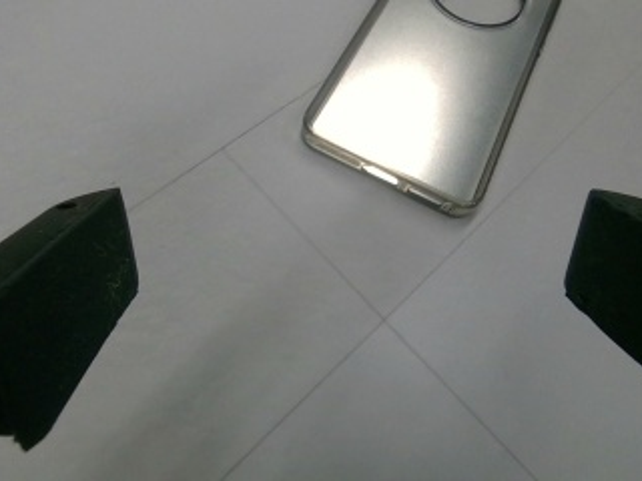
Estimate the distance between the camera and the spot at pixel 181,103. [cm]
=> 18.2
Of the two, the spot at pixel 135,331 and the spot at pixel 428,191, which is closest to the camera?
=> spot at pixel 135,331
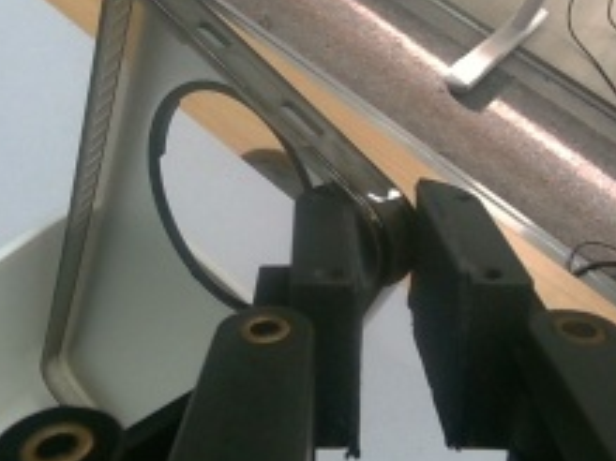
Estimate the distance between the camera and the spot at pixel 428,49. [cm]
=> 151.5
Of the two, the spot at pixel 378,153 and the spot at pixel 32,389, which is closest to the camera?
=> spot at pixel 32,389
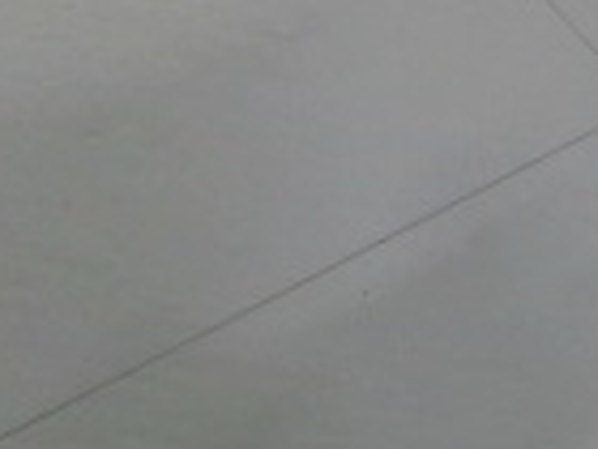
Estimate the distance between the camera and the spot at pixel 14,138. [cm]
=> 17.9
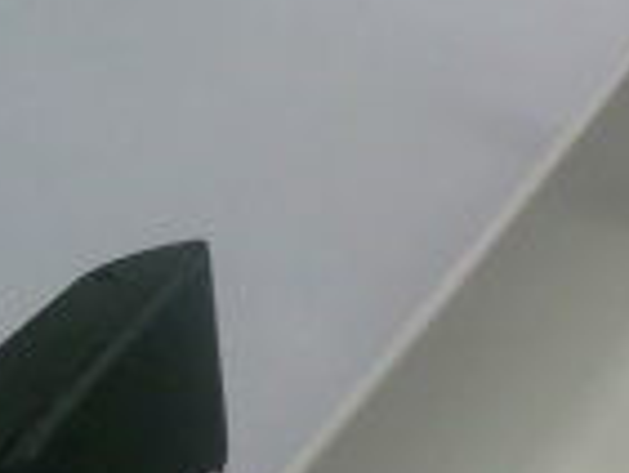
Estimate the distance between the camera and the spot at pixel 24,269. [cm]
=> 31.1
